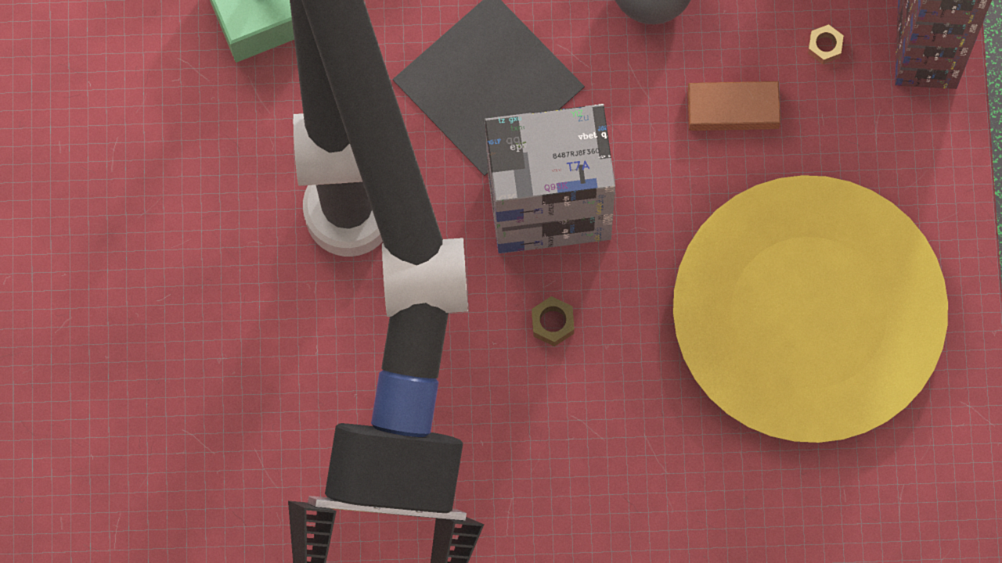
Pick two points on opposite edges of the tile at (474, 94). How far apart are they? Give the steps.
True span ~ 10.8 cm
Endpoints: (438, 127), (538, 38)
Apparent span = sqrt((538 - 438)**2 + (127 - 38)**2) = 134 px
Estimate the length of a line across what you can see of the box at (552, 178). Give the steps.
True span ~ 9.3 cm
Endpoints: (489, 186), (612, 171)
Apparent span = sqrt((612 - 489)**2 + (186 - 171)**2) = 124 px
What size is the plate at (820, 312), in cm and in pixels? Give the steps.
True span ~ 21.3 cm
Endpoints: (683, 258), (937, 359)
Apparent span = sqrt((937 - 683)**2 + (359 - 258)**2) = 273 px
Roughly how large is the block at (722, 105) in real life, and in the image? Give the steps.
True span ~ 7.2 cm
Endpoints: (688, 106), (779, 105)
Apparent span = sqrt((779 - 688)**2 + (106 - 105)**2) = 91 px
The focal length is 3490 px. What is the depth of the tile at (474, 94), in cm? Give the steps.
Depth = focal length * true span / apparent span = 3490 * 10.8 / 134 = 281.3 cm
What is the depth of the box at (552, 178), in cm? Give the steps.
Depth = focal length * true span / apparent span = 3490 * 9.3 / 124 = 261.8 cm
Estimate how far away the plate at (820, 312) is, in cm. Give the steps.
Depth = focal length * true span / apparent span = 3490 * 21.3 / 273 = 272.3 cm
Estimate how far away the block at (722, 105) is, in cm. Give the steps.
Depth = focal length * true span / apparent span = 3490 * 7.2 / 91 = 276.1 cm
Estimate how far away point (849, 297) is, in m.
2.75
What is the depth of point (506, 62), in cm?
279.7
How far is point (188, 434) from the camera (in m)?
2.73
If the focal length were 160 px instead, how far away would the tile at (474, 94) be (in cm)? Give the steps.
Depth = focal length * true span / apparent span = 160 * 10.8 / 134 = 12.9 cm
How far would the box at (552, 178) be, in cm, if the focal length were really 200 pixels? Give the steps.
Depth = focal length * true span / apparent span = 200 * 9.3 / 124 = 15.0 cm
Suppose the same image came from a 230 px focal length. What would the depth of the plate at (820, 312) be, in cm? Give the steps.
Depth = focal length * true span / apparent span = 230 * 21.3 / 273 = 17.9 cm
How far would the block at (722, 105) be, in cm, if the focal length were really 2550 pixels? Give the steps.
Depth = focal length * true span / apparent span = 2550 * 7.2 / 91 = 201.8 cm
